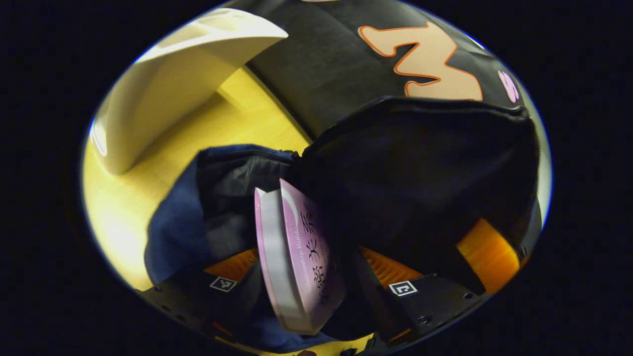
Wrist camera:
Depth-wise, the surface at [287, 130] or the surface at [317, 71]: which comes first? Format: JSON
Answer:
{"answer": "surface at [317, 71]"}
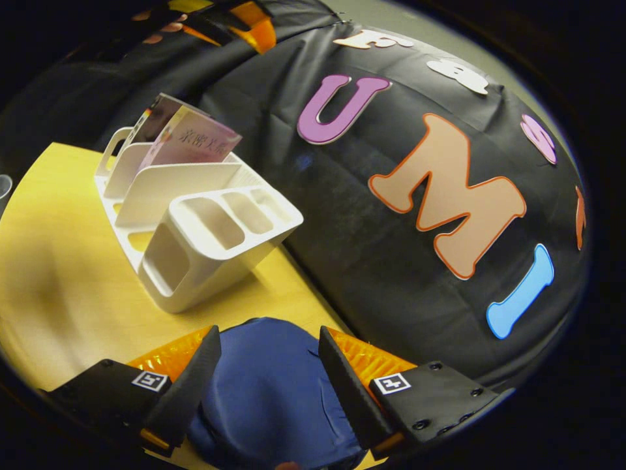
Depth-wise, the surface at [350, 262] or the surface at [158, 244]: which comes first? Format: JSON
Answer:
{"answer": "surface at [158, 244]"}
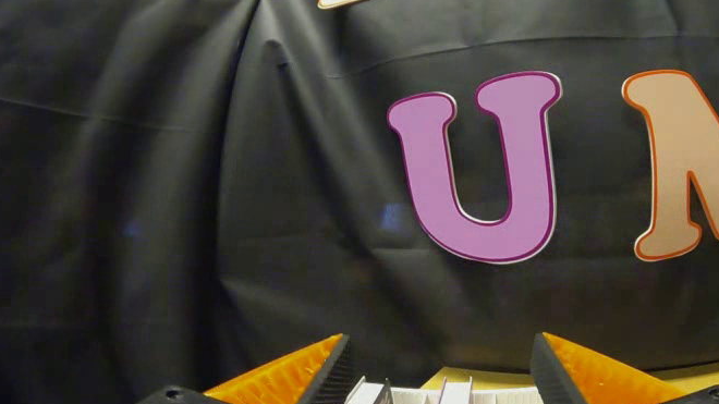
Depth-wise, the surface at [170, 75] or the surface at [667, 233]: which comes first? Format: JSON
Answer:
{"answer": "surface at [667, 233]"}
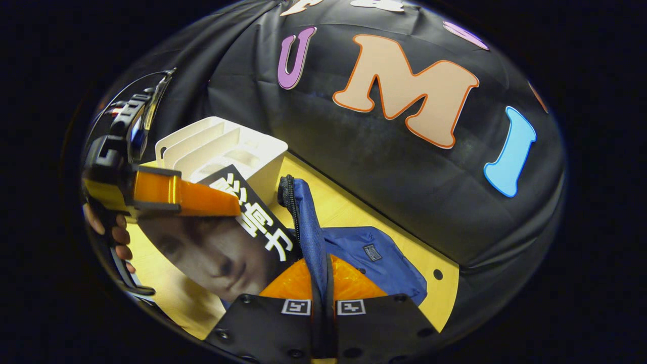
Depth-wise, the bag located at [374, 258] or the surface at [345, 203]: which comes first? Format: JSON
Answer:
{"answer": "bag located at [374, 258]"}
